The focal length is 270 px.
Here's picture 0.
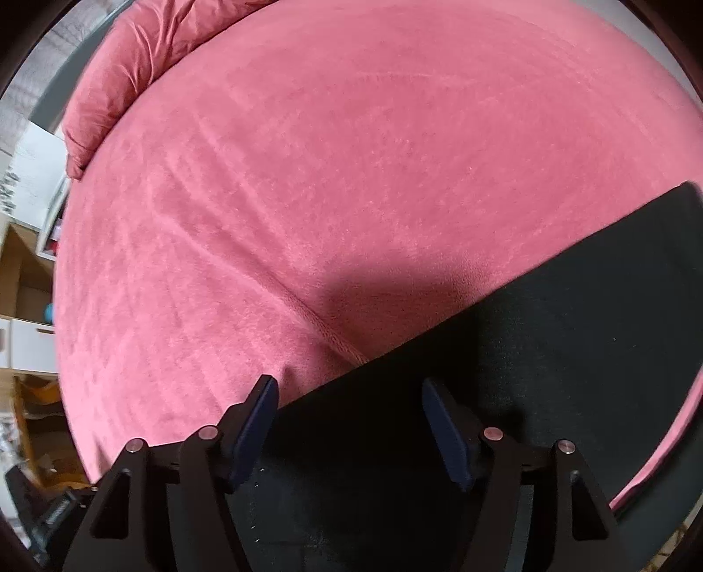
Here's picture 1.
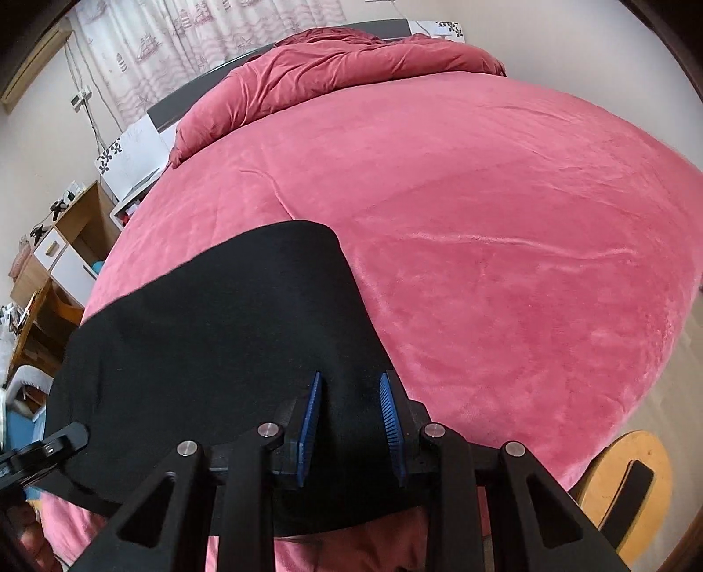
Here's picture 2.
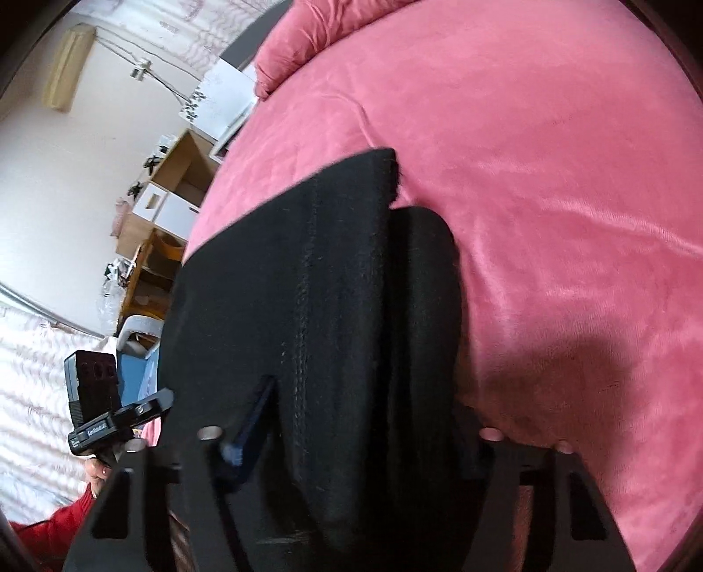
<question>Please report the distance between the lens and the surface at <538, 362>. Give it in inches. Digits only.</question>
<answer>3.1</answer>
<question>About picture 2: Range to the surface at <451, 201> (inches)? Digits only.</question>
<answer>4.9</answer>
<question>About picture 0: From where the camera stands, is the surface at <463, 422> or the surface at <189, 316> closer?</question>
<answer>surface at <463, 422></answer>
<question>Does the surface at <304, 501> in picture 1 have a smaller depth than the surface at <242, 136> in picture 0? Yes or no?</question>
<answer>yes</answer>
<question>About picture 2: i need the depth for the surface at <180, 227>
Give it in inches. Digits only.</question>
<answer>52.7</answer>
